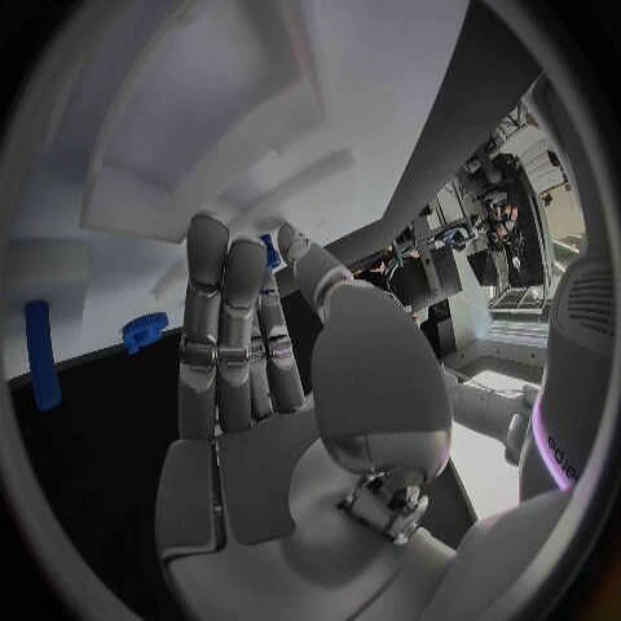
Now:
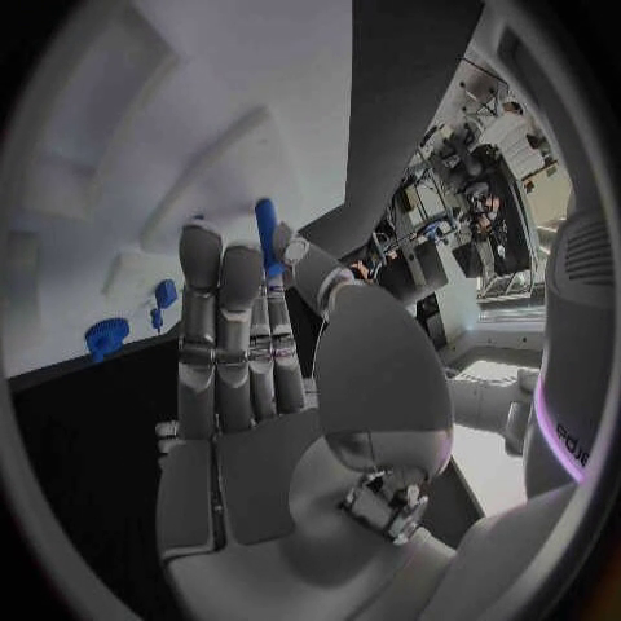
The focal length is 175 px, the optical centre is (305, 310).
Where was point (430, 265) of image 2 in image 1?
[445, 271]
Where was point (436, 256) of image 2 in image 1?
[452, 262]
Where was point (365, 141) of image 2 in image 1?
[414, 172]
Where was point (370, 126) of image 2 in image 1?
[423, 162]
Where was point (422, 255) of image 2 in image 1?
[438, 260]
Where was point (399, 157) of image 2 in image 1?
[437, 183]
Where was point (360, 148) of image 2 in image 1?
[409, 177]
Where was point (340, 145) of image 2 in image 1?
[397, 177]
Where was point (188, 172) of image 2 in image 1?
[271, 191]
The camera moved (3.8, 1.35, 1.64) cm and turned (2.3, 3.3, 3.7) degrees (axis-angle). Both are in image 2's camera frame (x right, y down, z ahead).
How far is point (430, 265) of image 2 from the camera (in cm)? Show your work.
Same point in image 1: (445, 271)
Lens distortion: too large to triangulate
Depth by eye ~ 105.9 cm
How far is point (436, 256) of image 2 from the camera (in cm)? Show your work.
Same point in image 1: (452, 262)
Lens distortion: too large to triangulate
Depth by eye ~ 103.8 cm
